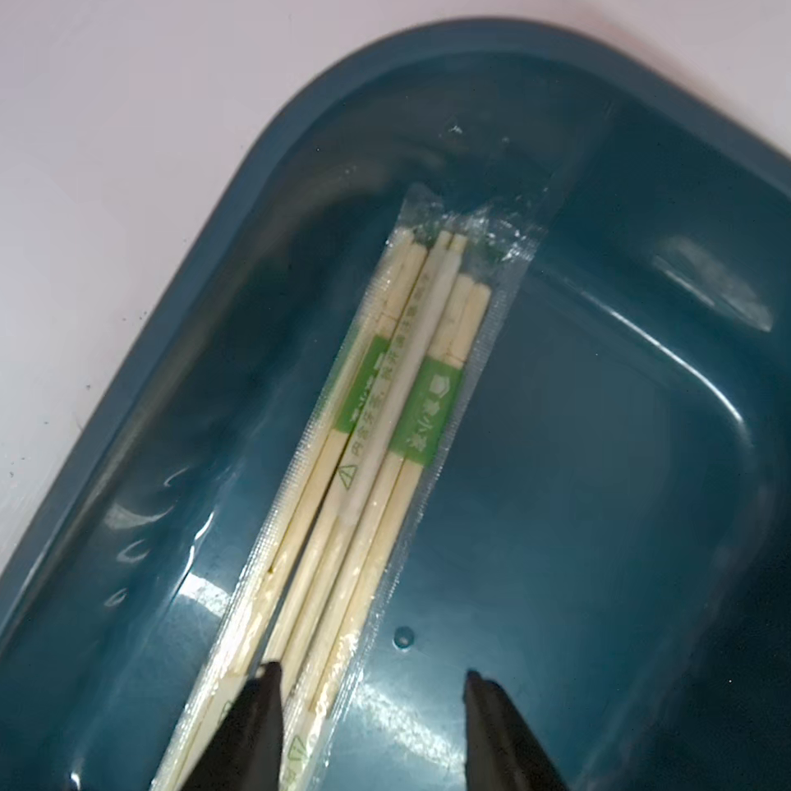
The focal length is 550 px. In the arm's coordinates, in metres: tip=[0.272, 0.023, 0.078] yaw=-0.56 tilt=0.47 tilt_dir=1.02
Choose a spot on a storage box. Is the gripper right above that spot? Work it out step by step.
Storage box: pixel (645, 470)
Where the gripper would land: (367, 590)
Offset right in the picture ~ 0.078 m
Offset up in the picture ~ 0.031 m
Picture right, in the arm's axes = (cos(yaw), sin(yaw)) = (cos(-0.56), sin(-0.56)) = (0.847, -0.531)
Picture up, in the arm's axes = (-sin(yaw), cos(yaw)) = (0.531, 0.847)
Move = offset right * picture right + offset up * picture up = 0.078 * (0.847, -0.531) + 0.031 * (0.531, 0.847) = (0.083, -0.015) m
Goal = tip + move = (0.272, 0.023) + (0.083, -0.015) = (0.355, 0.008) m
Distance to move = sqrt(0.083**2 + (-0.015)**2) = 0.084 m
Lined up (within 0.02 m)? 0.084 >= 0.02, so no
